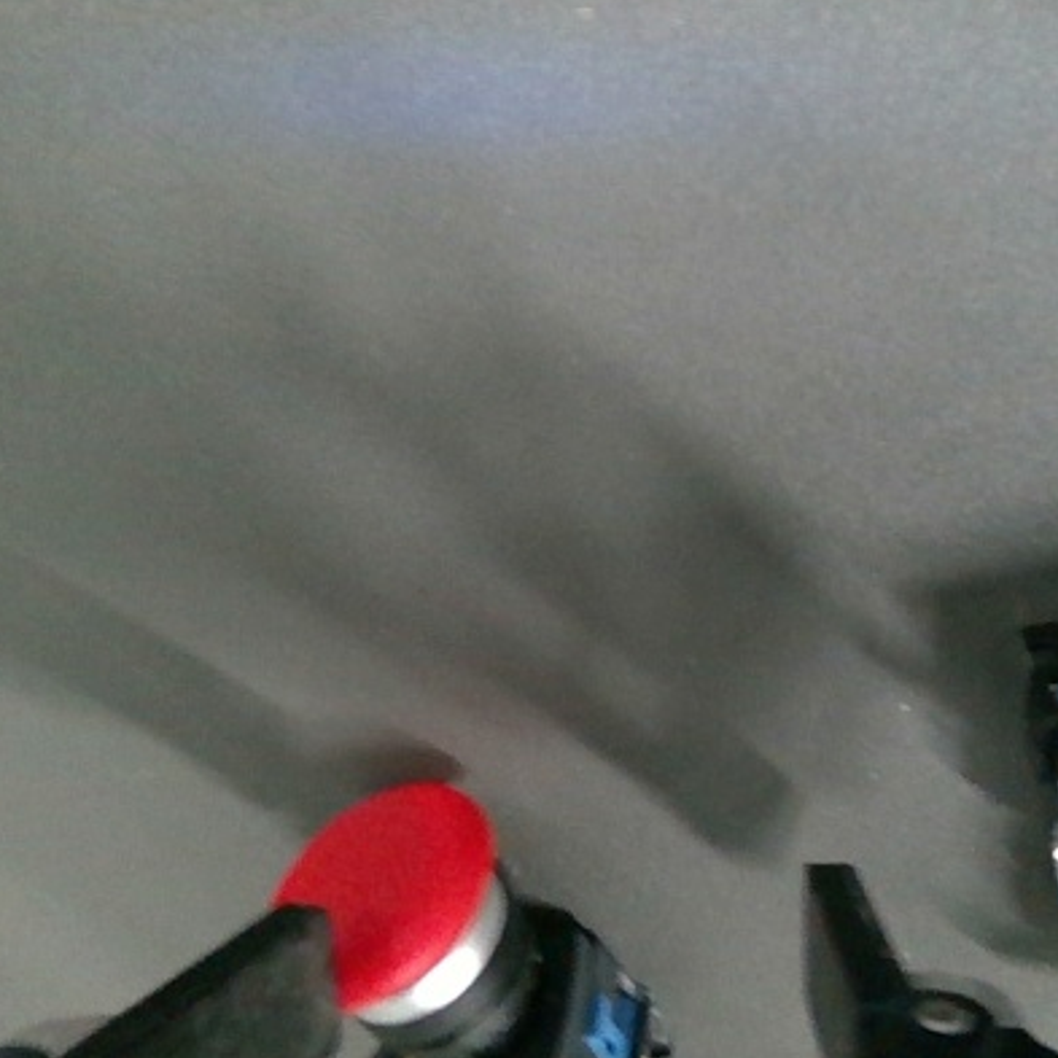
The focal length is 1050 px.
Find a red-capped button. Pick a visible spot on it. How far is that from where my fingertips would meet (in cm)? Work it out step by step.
Where the fingertips would meet: at (570, 952), depth ≈ 16.4 cm
Red-capped button: at (397, 870), depth ≈ 15.2 cm
Forward = object depth - fingertip depth = 15.2 - 16.4 = -1.2 cm
Right of the fingertips ≈ -2.4 cm
Down from the fingertips ≈ -1.7 cm
Total distance = sqrt(forward^2 + right^2 + down^2) = sqrt((-1.2)^2 + (-2.4)^2 + (-1.7)^2) = 3.2 cm
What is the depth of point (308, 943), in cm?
14.3
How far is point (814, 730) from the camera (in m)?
0.15
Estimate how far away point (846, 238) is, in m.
0.11
